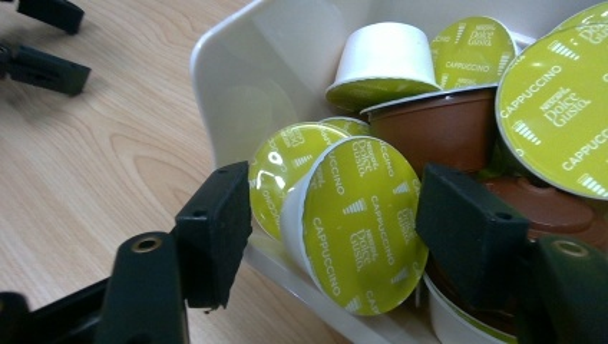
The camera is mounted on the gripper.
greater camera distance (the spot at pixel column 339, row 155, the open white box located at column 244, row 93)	the open white box located at column 244, row 93
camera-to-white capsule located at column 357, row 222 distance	99 millimeters
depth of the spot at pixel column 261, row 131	125 millimeters
